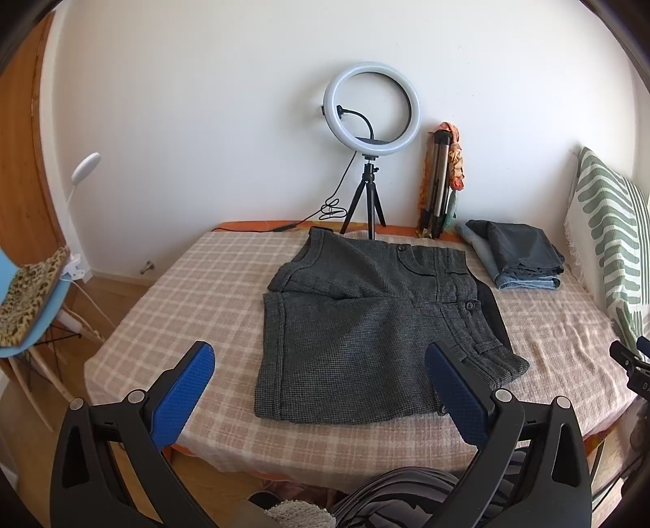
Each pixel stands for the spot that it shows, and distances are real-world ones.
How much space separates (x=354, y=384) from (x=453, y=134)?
24.20 inches

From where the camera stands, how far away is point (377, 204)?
66.7 cm

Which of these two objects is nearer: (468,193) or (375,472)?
(375,472)

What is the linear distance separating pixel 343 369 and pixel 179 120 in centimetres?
86.2

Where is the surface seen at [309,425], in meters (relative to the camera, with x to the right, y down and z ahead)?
(-0.014, 0.188, 0.259)

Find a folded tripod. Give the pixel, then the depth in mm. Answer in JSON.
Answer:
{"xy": [441, 183], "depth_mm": 572}

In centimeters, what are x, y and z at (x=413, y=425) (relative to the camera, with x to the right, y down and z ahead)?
(11.4, 19.2, 24.8)

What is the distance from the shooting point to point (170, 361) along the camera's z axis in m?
0.332

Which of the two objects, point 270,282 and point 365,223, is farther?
point 365,223

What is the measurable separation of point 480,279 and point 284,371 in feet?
1.541

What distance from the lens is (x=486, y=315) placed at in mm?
380

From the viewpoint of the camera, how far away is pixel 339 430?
9.92 inches

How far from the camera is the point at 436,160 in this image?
56.7 cm

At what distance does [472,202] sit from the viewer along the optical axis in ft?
2.094

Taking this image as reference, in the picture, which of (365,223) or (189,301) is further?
(365,223)

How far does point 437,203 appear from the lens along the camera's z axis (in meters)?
0.602

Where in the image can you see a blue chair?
(44,321)

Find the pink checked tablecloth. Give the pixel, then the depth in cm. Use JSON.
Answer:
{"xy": [203, 284], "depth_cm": 50.7}

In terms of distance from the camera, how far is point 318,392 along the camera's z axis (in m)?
0.282

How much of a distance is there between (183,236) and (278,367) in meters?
0.802
